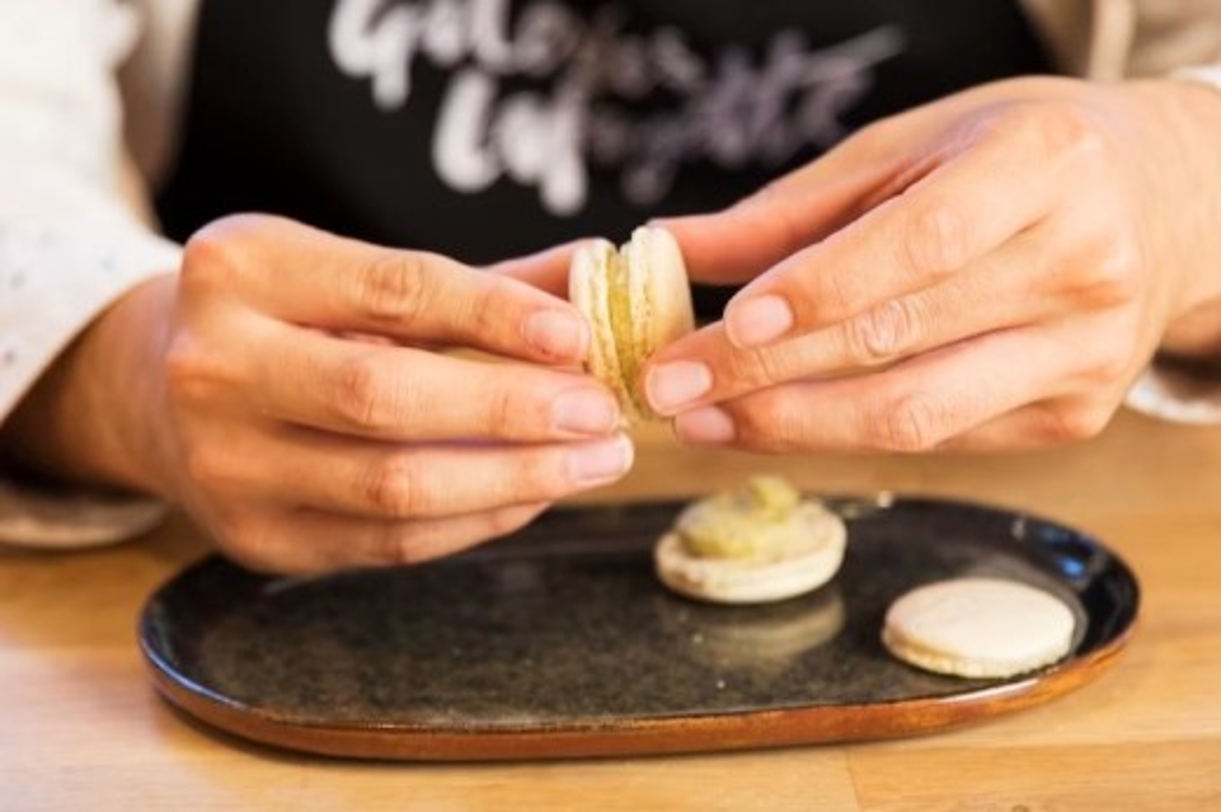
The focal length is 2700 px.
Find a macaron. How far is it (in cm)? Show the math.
Pixel: (980, 627)
Opposite edges: (884, 627), (1074, 627)
Apparent size = 1074 - 884 = 190 px
Actual size ~ 4.6 cm
Distance = focal length * actual size / apparent size = 2700 * 4.6 / 190 = 65.4 cm
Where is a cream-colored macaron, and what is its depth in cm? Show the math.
Pixel: (630, 308)
Opposite edges: (625, 416), (637, 228)
Apparent size = sqrt((637 - 625)**2 + (416 - 228)**2) = 188 px
Actual size ~ 4.7 cm
Distance = focal length * actual size / apparent size = 2700 * 4.7 / 188 = 67.5 cm
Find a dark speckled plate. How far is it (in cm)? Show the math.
Pixel: (611, 641)
Opposite edges: (153, 670), (1132, 613)
Apparent size = sqrt((1132 - 153)**2 + (670 - 613)**2) = 981 px
Actual size ~ 24.6 cm
Distance = focal length * actual size / apparent size = 2700 * 24.6 / 981 = 67.7 cm
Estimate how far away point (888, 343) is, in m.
0.642
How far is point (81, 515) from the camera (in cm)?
76.4
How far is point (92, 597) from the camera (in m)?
0.736
